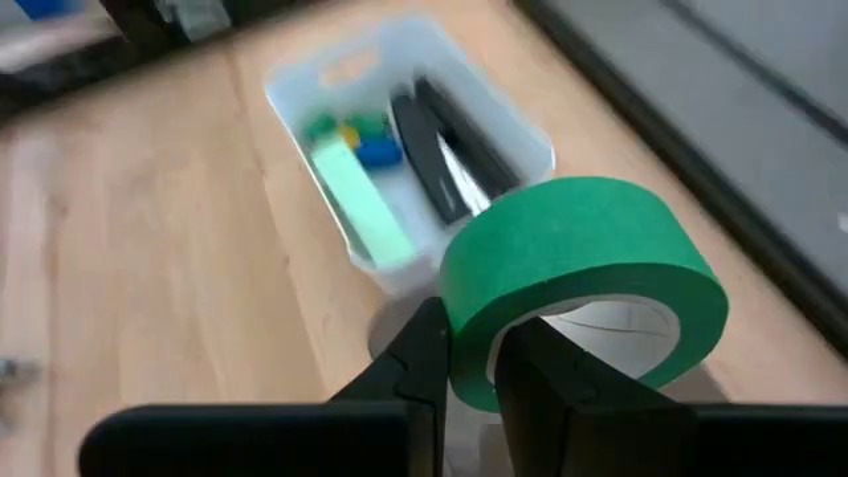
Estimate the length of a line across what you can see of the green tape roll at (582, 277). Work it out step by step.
Real size ≈ 5.4 cm
Edge pixels: (446, 307), (709, 266)
Apparent size = sqrt((709 - 446)^2 + (307 - 266)^2) = 266 px
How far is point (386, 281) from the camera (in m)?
0.243
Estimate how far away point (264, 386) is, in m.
0.295
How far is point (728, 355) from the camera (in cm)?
26.5
